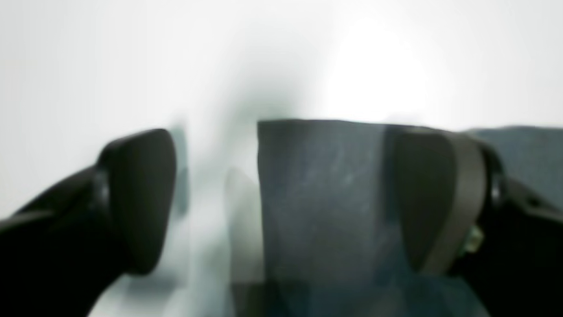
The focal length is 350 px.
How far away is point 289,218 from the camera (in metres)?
0.15

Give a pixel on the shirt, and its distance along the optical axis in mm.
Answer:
(326, 194), 143 mm

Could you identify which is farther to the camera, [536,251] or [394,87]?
[394,87]

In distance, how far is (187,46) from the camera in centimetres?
14.7

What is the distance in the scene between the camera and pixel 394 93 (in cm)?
13.9

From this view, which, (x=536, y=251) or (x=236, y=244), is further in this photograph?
(x=236, y=244)

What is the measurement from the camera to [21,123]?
6.26 inches

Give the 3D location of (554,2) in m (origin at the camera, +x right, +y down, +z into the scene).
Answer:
(0.102, -0.058, 0.129)

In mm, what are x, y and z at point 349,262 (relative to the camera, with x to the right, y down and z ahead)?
(28, 42, 142)

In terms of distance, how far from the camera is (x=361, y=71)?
140mm

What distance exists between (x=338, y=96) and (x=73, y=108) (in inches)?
4.47

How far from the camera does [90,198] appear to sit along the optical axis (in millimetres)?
74

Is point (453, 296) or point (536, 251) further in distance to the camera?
point (453, 296)

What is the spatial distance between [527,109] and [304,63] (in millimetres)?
88

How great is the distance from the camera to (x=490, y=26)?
132mm

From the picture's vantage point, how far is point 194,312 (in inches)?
6.29

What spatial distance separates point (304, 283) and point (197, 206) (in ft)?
0.19
